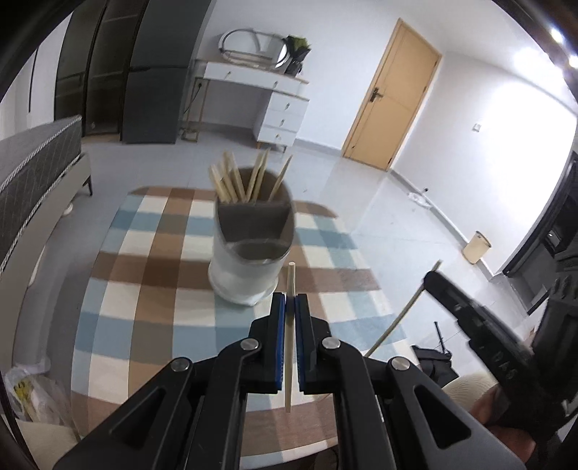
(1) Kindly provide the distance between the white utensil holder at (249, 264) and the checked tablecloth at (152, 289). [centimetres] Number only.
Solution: 17.5
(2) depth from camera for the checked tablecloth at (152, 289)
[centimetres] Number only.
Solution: 29.8
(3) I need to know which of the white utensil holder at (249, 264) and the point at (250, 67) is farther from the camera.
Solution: point at (250, 67)
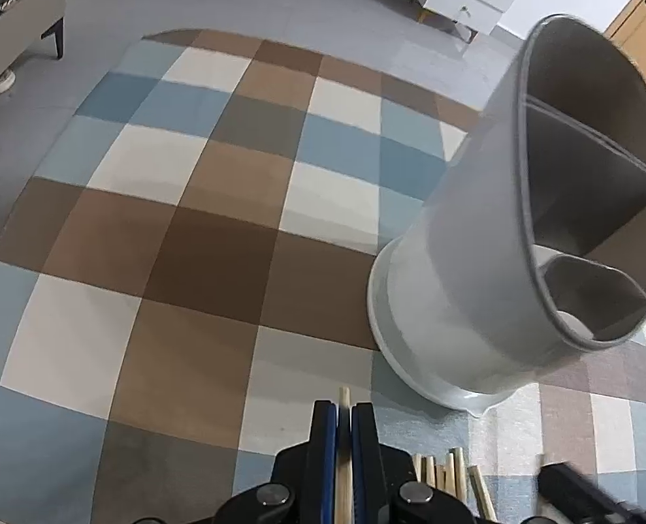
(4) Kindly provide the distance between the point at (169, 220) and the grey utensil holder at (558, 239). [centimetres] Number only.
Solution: 20.4
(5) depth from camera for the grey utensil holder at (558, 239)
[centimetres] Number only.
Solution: 16.6
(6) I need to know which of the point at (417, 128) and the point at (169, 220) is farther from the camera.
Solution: point at (417, 128)
